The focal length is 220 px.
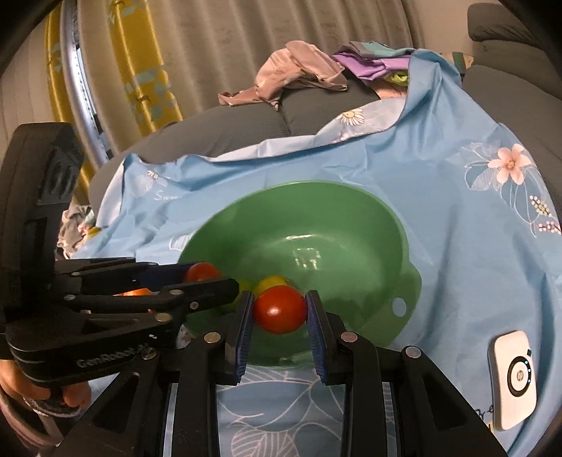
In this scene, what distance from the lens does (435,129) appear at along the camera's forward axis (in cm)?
37.7

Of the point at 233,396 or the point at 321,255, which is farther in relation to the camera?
the point at 321,255

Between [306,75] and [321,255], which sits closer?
[321,255]

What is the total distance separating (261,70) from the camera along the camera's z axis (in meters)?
0.484

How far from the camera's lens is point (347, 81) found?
0.464m

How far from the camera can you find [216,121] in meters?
0.525

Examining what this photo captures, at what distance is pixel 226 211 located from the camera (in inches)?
9.76

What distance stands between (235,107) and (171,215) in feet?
1.145

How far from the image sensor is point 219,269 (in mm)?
242

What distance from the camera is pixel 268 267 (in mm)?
256

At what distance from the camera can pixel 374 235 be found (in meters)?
0.204

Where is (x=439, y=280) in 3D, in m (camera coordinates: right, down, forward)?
(0.172, 0.042, 0.184)

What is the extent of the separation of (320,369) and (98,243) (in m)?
0.650

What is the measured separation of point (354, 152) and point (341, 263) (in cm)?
27.3

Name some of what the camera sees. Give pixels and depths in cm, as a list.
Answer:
- brighter red tomato (279,309): 10.5 cm

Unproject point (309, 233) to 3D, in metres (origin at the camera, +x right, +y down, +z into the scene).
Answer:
(0.038, -0.009, 0.270)

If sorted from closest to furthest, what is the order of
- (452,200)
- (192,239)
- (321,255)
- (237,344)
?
(237,344)
(192,239)
(321,255)
(452,200)

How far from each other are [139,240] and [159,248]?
86mm
